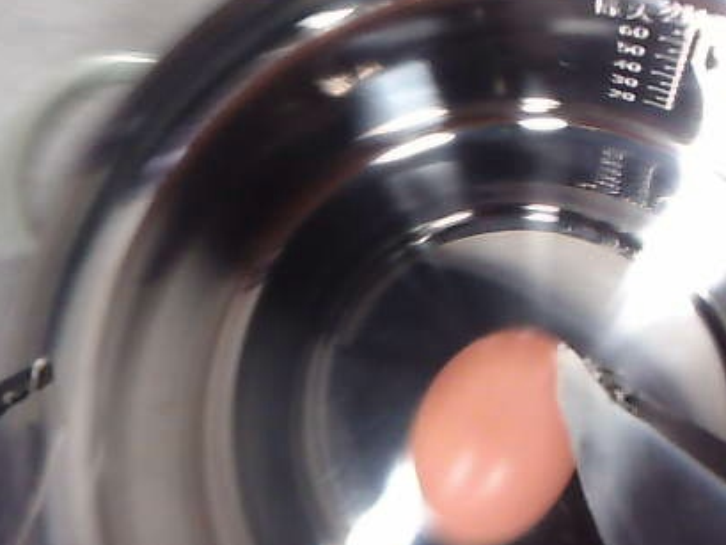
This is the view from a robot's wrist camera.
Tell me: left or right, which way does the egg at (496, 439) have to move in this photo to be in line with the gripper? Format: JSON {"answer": "left"}
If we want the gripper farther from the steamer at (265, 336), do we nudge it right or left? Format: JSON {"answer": "right"}
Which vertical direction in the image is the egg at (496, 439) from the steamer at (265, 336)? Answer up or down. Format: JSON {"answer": "down"}
